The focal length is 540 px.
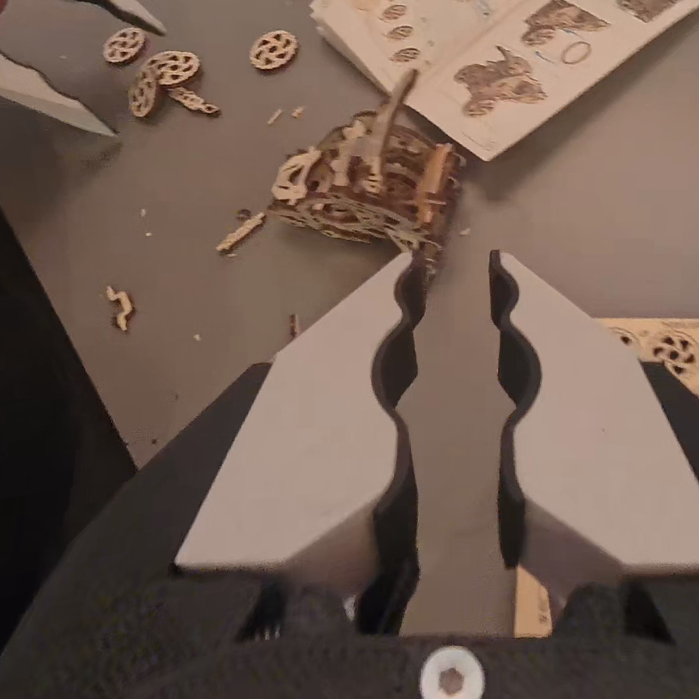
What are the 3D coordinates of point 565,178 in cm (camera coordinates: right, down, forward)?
(11.0, -8.8, 25.1)

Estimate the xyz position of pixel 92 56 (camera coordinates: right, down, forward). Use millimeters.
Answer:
(-180, -218, 427)

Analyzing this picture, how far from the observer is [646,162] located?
0.236m

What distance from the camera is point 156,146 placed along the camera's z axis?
1.218 ft

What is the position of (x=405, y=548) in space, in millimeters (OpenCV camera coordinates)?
(27, 81, 232)

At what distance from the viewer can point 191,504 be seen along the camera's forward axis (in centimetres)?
7.7

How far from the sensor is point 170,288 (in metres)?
0.330

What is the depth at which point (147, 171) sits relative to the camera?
367 millimetres

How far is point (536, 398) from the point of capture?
3.28 inches

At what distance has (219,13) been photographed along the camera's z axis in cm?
38.9

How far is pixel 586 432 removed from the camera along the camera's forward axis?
7.6cm

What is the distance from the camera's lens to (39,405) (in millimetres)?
328
